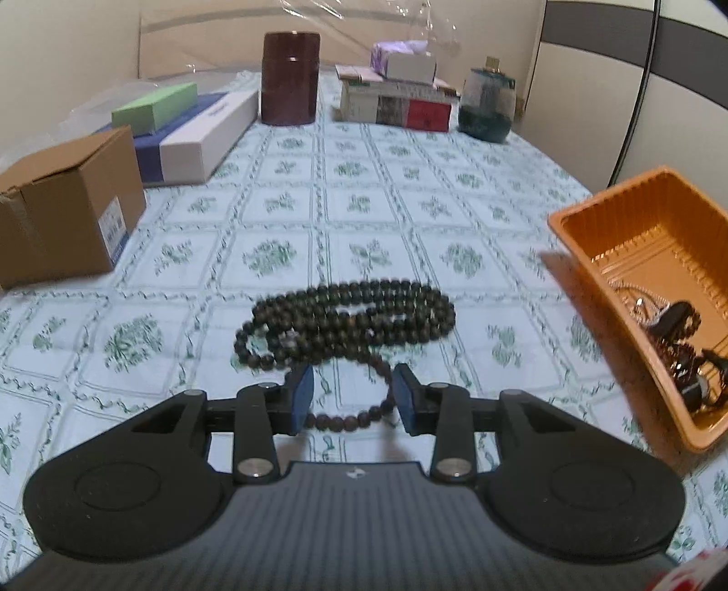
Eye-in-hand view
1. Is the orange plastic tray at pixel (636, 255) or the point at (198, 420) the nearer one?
point at (198, 420)
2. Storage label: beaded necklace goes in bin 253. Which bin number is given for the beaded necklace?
Bin 253
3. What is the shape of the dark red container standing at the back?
It is shaped like an upright cylinder.
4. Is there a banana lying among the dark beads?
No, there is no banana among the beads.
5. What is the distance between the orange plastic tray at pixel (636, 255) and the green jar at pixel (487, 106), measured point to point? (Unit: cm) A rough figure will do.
48
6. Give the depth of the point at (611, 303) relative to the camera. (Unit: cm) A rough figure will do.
21
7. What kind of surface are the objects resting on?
A table with a patterned cloth
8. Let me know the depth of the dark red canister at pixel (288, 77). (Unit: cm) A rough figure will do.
52
